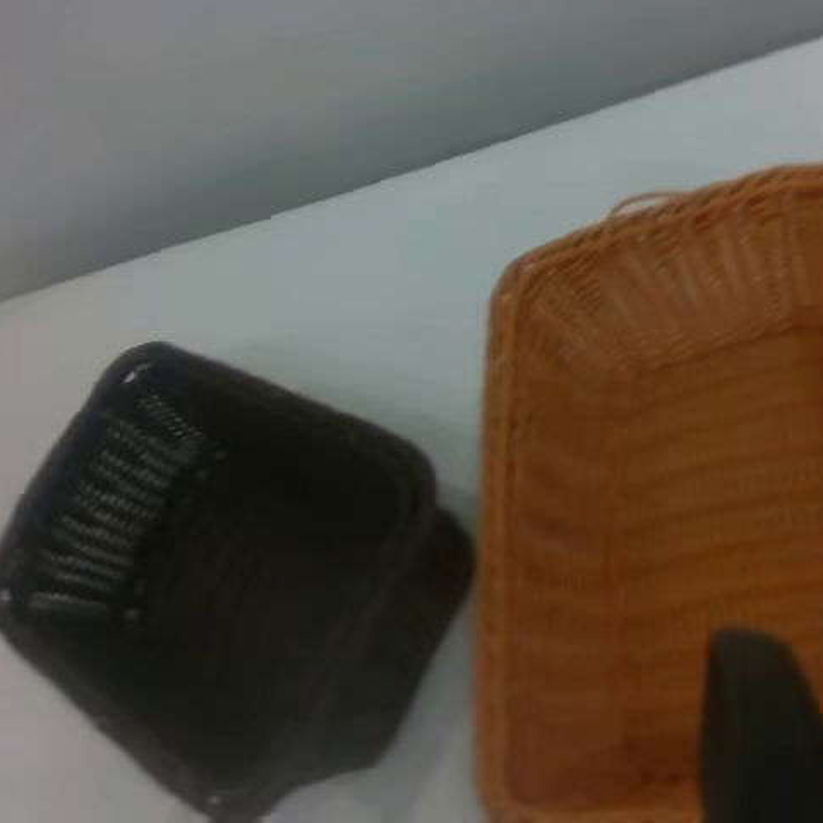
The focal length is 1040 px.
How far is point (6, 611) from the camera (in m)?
0.645
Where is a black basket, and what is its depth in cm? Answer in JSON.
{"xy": [144, 547], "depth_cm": 73.7}
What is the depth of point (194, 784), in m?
0.514
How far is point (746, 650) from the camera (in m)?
0.119
